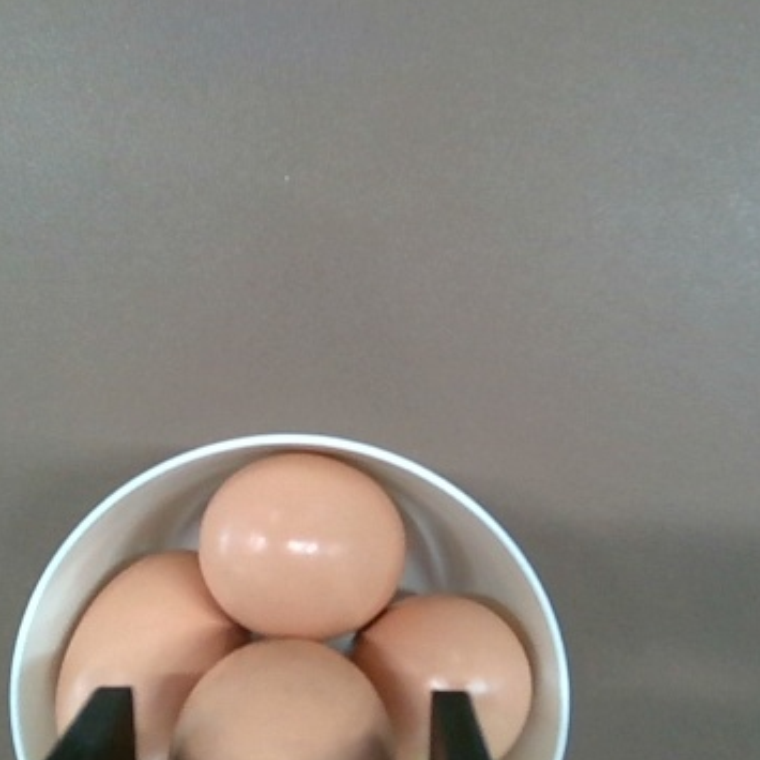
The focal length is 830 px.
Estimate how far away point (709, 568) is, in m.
0.218
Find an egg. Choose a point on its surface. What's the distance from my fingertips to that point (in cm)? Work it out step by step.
Where the fingertips would meet: at (286, 731), depth ≈ 16.4 cm
Egg: at (300, 534), depth ≈ 16.6 cm
Ahead = object depth - fingertip depth = 16.6 - 16.4 = 0.2 cm
Right of the fingertips ≈ 0.3 cm
Down from the fingertips ≈ -3.9 cm
Total distance = √(ahead² + right² + down²) = √(0.2² + 0.3² + (-3.9)²) = 3.9 cm
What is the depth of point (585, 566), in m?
0.218
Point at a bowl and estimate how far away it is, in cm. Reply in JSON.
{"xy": [461, 553], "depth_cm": 19.1}
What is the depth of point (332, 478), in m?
0.171
